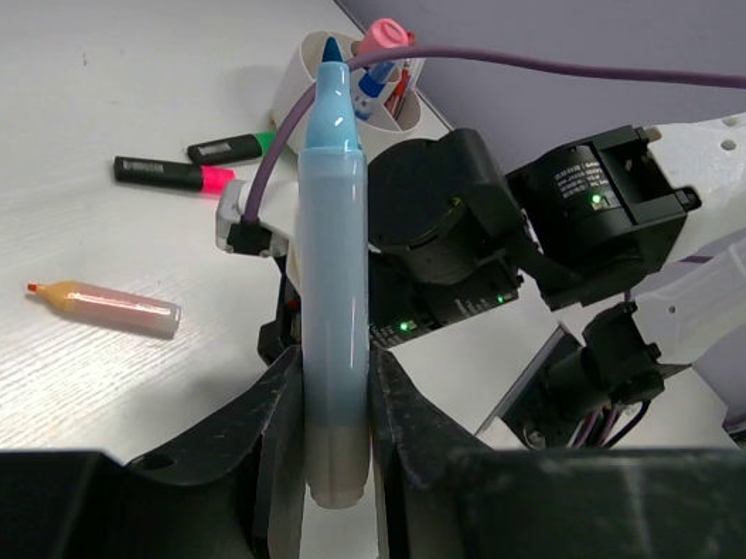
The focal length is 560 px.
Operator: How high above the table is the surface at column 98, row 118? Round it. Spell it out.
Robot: Zero inches
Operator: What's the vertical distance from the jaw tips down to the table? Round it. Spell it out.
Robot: Ten inches
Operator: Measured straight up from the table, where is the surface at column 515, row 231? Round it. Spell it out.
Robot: Ten inches
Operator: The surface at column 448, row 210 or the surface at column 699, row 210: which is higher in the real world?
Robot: The surface at column 699, row 210
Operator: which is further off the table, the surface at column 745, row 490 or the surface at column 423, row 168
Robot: The surface at column 745, row 490
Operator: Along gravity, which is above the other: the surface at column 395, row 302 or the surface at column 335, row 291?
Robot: The surface at column 335, row 291
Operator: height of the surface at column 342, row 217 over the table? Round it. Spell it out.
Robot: Twelve inches
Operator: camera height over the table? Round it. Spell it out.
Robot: Fifteen inches
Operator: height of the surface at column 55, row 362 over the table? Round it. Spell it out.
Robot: Zero inches
